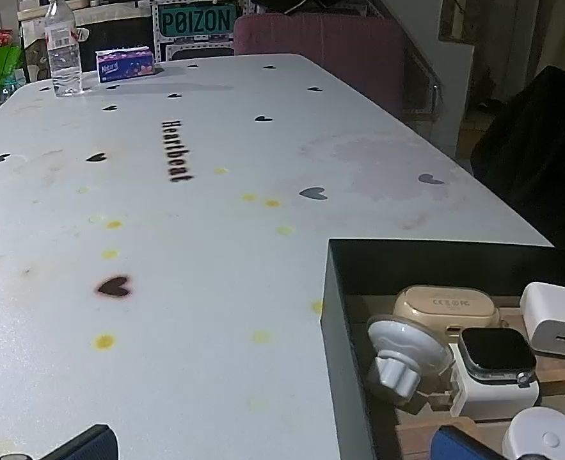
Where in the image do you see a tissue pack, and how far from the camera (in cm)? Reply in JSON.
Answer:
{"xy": [125, 64], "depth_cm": 93.2}

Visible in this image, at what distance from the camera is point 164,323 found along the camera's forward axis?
12.72 inches

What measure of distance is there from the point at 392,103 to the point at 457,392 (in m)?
1.953

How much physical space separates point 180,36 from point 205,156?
1.568 m

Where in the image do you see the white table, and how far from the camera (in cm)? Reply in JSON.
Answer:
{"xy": [148, 236], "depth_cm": 42.1}

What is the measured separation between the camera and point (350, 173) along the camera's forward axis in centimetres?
54.5

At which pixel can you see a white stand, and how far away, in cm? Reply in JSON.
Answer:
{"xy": [497, 400], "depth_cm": 23.9}

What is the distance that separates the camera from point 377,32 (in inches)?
73.91

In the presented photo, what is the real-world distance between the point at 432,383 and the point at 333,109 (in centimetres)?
58.0

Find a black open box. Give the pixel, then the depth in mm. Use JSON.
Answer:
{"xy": [340, 312], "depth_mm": 249}

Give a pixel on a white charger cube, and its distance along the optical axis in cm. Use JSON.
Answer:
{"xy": [554, 325], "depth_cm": 26.5}

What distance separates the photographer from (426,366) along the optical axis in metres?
0.254

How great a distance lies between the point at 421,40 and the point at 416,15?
0.137 meters

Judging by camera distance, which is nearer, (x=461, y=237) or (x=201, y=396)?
(x=201, y=396)

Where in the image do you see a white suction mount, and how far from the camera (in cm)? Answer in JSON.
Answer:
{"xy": [397, 357], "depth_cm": 25.7}

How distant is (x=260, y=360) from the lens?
297mm

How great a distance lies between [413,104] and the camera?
232.9cm

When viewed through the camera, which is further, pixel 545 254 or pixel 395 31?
pixel 395 31

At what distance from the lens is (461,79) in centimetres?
232.4

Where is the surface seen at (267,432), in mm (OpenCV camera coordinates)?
(-8, 112, 249)

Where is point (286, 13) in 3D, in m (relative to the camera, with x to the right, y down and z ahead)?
(0.018, -0.910, 1.857)

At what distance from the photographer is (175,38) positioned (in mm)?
1913

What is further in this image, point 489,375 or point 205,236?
point 205,236
